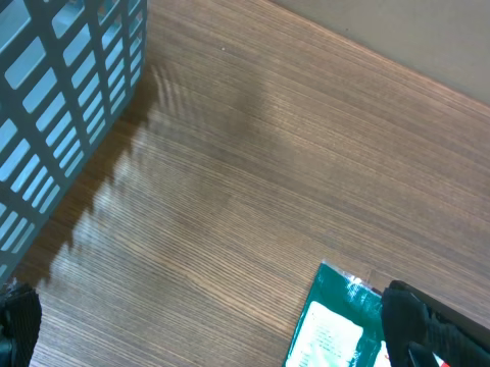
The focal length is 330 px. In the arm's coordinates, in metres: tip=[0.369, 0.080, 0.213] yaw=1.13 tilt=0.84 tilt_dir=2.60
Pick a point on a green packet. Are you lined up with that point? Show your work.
Green packet: at (338, 337)
Spot straight below the gripper: (183, 310)
Error right in the image ≈ 0.141 m
Error up in the image ≈ -0.023 m
Image right, in the arm's axes = (cos(yaw), sin(yaw)) = (cos(1.13), sin(1.13)) = (0.427, 0.904)
Image up, in the arm's axes = (-sin(yaw), cos(yaw)) = (-0.904, 0.427)
Move = error right × image right + error up × image up = 0.141 × (0.427, 0.904) + (-0.023) × (-0.904, 0.427) = (0.081, 0.118) m
Goal = tip + move = (0.369, 0.080) + (0.081, 0.118) = (0.450, 0.198) m
Distance to move = √(0.081² + 0.118²) = 0.143 m
Lined up (within 0.02 m)? 0.143 ≥ 0.02, so no
